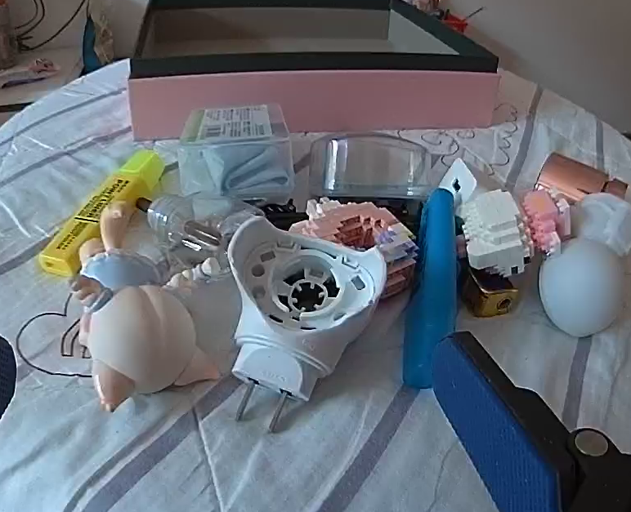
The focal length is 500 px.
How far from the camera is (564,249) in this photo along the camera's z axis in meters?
0.221

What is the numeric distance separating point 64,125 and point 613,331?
1.282ft

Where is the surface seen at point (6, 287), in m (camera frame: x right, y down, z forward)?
(-0.139, 0.018, 0.200)

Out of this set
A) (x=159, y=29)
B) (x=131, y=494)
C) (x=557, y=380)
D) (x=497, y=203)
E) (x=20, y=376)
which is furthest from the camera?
(x=159, y=29)

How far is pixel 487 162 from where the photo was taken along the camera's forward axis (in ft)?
1.132

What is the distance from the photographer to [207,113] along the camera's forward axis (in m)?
0.303

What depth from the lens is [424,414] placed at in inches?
7.30

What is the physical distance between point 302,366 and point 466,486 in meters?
0.075

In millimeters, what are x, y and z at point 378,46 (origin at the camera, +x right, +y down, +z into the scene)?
(79, -234, 538)

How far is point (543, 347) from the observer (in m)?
0.222

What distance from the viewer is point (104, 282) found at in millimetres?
188

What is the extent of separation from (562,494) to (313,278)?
138 millimetres

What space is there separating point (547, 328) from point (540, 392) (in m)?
0.044

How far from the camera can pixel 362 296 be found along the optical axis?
188 mm

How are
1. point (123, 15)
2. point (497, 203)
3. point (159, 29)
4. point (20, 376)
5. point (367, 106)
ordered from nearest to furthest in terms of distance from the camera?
point (20, 376) < point (497, 203) < point (367, 106) < point (159, 29) < point (123, 15)

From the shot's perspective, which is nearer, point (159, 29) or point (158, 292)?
point (158, 292)

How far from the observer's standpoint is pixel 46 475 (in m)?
0.137

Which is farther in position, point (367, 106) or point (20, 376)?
point (367, 106)

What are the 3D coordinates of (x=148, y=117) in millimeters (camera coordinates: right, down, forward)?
(-110, -92, 312)

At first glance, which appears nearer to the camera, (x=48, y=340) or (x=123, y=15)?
(x=48, y=340)

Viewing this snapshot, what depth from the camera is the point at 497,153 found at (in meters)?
0.357

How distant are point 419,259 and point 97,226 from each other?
0.155m

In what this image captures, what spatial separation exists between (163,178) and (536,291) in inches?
8.73
